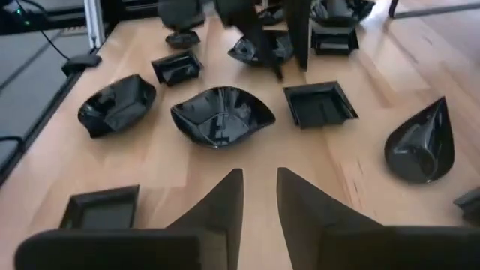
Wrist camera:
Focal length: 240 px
Up or down, going by the wrist camera, to point the end effector at the square plate at (100,209)? Use a full sentence. Seen from the hand camera, aiming at the square plate at (100,209) calls for a shift down.
Tell me the distance from the viewpoint to the square plate at (100,209). Tell me briefly. The depth of the square plate at (100,209) is 21 centimetres.
How far is the square plate at (100,209) displaced sideways from the gripper fingers? Use a full sentence. The lateral offset of the square plate at (100,209) from the gripper fingertips is 13 centimetres left.
